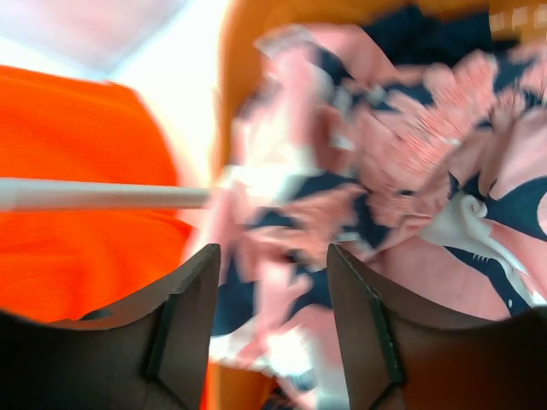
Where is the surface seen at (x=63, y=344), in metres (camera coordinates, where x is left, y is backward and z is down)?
(0.029, -0.045, 0.018)

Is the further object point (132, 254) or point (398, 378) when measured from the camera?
point (132, 254)

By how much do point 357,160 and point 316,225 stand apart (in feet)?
0.172

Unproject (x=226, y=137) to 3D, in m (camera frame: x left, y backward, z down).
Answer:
(0.037, -0.242, -0.052)

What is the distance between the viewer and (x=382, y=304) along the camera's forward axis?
3.23 inches

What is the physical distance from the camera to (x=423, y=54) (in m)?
0.244

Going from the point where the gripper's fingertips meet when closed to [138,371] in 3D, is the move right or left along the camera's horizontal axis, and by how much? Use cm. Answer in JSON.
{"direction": "left", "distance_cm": 2.5}

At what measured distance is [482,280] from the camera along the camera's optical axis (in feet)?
0.627

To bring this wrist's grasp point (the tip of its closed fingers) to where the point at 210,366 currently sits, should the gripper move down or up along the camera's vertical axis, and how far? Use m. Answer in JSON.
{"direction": "down", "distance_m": 0.092}

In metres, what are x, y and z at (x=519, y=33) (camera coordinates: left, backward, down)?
(-0.172, -0.235, -0.124)

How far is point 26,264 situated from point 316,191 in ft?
0.787

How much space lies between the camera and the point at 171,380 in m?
0.083

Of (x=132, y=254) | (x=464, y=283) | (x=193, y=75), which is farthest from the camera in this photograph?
(x=193, y=75)

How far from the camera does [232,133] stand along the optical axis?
246mm

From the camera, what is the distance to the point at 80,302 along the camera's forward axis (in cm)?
27.9

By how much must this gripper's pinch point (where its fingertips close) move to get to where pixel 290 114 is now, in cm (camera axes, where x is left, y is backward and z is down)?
(-0.8, -1.7, -6.6)

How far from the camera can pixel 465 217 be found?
220 millimetres

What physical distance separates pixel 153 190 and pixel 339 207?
19.6 cm

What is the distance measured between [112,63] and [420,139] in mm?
563

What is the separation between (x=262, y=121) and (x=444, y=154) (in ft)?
0.345

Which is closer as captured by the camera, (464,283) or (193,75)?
(464,283)

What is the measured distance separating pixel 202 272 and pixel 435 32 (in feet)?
0.800

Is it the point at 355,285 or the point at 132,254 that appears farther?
the point at 132,254

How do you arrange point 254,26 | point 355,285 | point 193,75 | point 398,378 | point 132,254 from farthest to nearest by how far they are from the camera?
1. point 193,75
2. point 132,254
3. point 254,26
4. point 355,285
5. point 398,378

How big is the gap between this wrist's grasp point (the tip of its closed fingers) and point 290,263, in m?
0.070

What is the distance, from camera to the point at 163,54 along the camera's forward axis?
20.23 inches

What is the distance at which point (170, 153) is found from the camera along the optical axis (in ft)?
1.626
